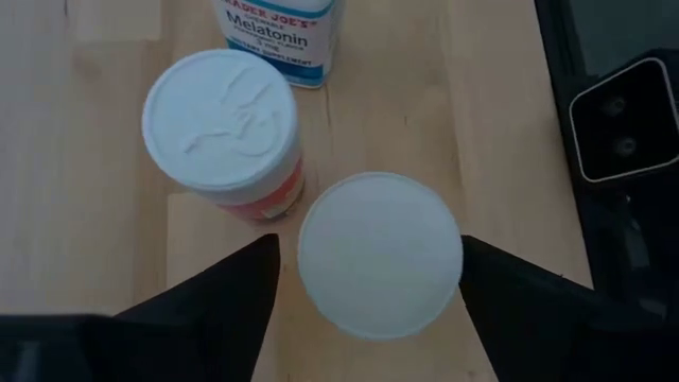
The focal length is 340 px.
Aligning the claw with the pink bottle at (222, 126) in the gripper frame takes 4 cm to the left and 4 cm up.
The side offset from the fingertips to the white melatonin bottle at (278, 38) works out to 4 cm to the left.
